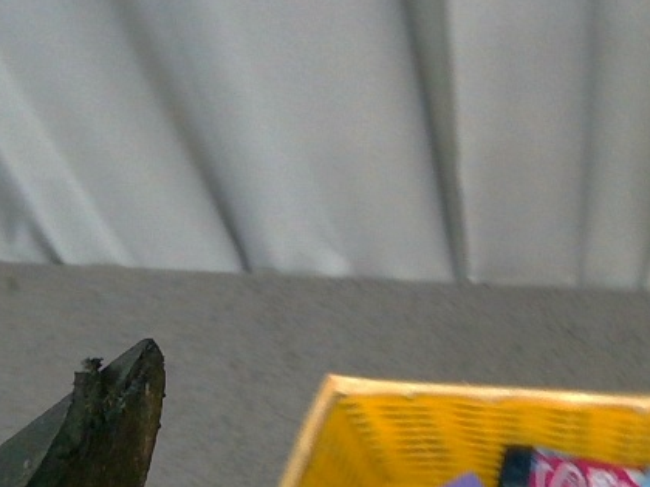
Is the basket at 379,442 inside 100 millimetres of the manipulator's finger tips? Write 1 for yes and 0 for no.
0
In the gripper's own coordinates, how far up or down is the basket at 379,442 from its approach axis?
down: 215 millimetres
